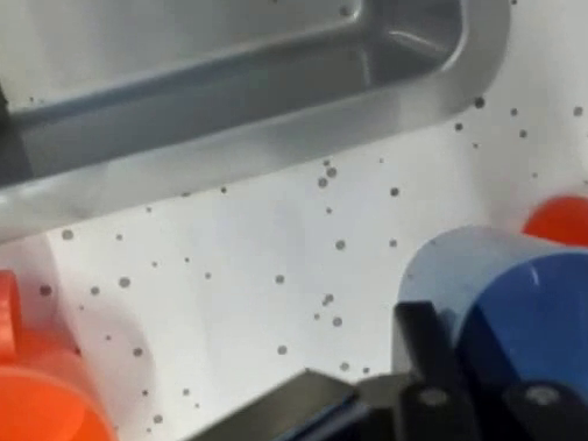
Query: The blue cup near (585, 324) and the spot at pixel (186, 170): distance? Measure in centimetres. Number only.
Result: 11.2
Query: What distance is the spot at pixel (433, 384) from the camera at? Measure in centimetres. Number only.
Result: 13.1
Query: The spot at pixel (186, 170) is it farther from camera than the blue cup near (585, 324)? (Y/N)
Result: Y.
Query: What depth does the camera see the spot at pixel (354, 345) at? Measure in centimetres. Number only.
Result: 26.3
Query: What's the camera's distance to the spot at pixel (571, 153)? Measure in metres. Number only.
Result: 0.262
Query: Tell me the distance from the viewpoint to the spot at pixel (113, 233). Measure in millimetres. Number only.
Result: 238
